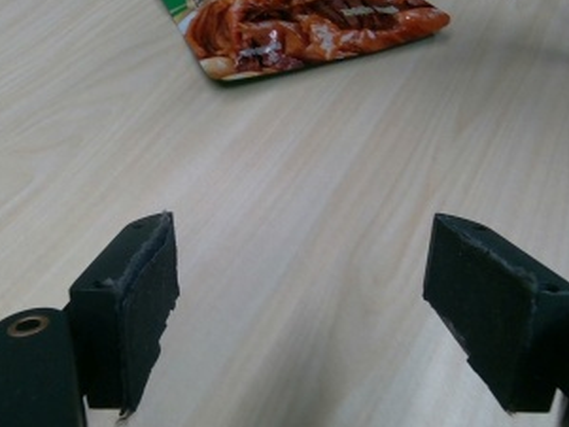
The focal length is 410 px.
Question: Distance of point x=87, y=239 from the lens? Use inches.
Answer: Somewhere near 7 inches.

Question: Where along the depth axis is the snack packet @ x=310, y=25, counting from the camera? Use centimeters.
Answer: 25 centimeters from the camera.

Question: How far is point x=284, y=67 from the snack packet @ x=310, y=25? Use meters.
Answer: Looks like 0.04 meters.

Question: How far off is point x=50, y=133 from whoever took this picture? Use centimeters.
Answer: About 20 centimeters.

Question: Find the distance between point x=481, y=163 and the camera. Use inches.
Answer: I'd say 8 inches.

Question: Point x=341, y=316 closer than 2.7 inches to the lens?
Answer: no

